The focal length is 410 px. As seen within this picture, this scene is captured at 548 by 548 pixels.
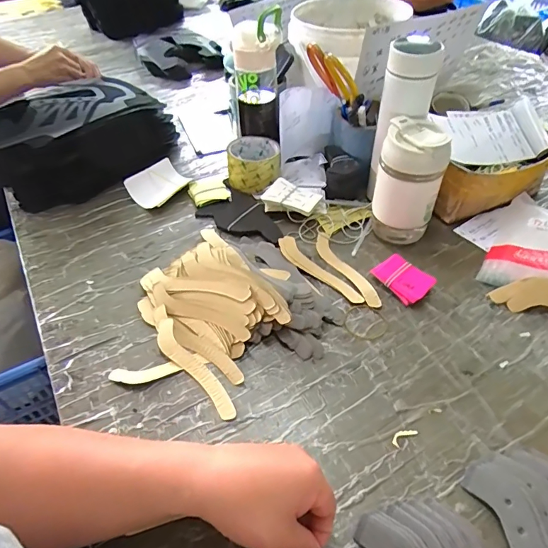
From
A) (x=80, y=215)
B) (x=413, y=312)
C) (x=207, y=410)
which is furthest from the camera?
(x=80, y=215)

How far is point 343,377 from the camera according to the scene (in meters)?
0.45

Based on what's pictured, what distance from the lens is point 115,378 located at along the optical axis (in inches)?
17.85

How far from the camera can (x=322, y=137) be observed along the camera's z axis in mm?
696

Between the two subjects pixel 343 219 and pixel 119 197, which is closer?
pixel 343 219

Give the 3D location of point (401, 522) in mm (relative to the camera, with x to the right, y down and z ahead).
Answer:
(104, 203, 339)

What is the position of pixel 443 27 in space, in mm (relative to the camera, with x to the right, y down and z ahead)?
(279, -406, 681)

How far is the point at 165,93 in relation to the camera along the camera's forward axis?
987 millimetres

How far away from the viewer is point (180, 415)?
423 millimetres

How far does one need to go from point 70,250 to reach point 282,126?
37.3cm

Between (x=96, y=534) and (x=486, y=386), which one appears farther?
(x=486, y=386)

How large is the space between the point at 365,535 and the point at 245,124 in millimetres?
609

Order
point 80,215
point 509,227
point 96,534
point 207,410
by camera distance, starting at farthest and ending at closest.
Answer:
point 80,215 > point 509,227 > point 207,410 > point 96,534

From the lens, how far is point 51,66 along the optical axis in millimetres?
873

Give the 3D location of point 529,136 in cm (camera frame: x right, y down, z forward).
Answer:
(39.2, -21.1, 63.5)

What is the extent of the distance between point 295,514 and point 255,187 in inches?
18.98

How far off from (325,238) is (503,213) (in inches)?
10.58

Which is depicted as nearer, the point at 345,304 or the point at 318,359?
the point at 318,359

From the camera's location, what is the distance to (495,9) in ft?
4.46

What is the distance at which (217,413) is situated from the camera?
0.42 m

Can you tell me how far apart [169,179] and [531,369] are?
600 mm

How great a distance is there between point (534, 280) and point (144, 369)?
18.75 inches

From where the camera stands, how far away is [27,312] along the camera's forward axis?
2.560 ft
